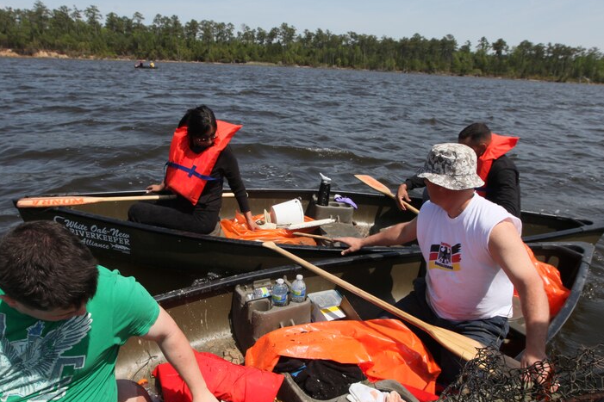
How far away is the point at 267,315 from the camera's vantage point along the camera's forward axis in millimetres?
3461

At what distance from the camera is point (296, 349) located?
2.91 meters

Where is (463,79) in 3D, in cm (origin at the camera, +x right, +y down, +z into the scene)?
(2719, -2023, 7905)

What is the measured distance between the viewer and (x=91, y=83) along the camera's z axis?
97.4 feet

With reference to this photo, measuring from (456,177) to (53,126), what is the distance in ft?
50.2

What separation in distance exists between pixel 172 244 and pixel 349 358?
2.81m

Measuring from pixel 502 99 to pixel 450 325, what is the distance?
39781 mm

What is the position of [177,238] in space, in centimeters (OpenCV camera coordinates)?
(-140, 43, 495)

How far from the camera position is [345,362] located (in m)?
2.87

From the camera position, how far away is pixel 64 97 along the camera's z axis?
21431 mm

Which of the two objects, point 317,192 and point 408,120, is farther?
point 408,120

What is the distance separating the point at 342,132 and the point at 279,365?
1540 centimetres

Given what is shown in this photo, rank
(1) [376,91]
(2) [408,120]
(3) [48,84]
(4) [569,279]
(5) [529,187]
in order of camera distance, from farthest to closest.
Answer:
(1) [376,91] → (3) [48,84] → (2) [408,120] → (5) [529,187] → (4) [569,279]

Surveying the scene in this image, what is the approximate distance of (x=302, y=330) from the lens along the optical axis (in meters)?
3.11

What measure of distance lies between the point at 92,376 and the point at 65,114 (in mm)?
17777

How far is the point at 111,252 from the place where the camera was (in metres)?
5.22

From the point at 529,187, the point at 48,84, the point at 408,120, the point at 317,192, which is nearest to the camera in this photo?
the point at 317,192

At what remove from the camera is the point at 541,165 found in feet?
47.2

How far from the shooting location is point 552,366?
2093 millimetres

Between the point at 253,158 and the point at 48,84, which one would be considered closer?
the point at 253,158

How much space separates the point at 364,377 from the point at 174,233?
2.86 meters

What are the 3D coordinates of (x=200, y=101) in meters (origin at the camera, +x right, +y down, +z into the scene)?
(-5.39, -5.20, 24.05)
